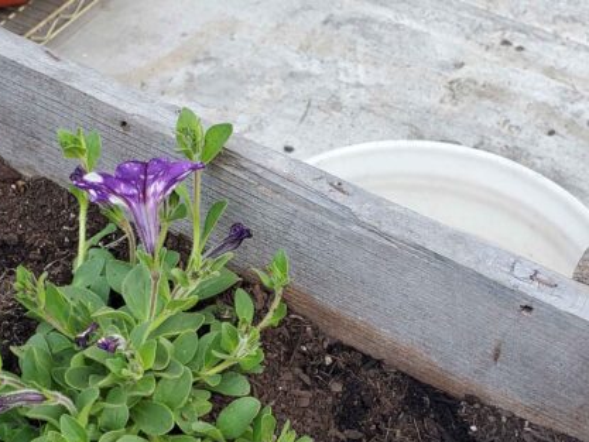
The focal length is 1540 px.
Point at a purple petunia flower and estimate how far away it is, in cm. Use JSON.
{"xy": [139, 191], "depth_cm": 105.4}
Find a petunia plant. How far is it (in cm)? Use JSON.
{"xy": [117, 357], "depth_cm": 107.2}
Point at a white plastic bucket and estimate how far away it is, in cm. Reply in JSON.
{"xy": [473, 195], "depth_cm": 138.2}
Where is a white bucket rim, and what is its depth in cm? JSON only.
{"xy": [486, 161], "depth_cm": 135.1}
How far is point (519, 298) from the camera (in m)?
1.10
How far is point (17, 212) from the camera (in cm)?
132.9
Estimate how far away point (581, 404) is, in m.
1.14
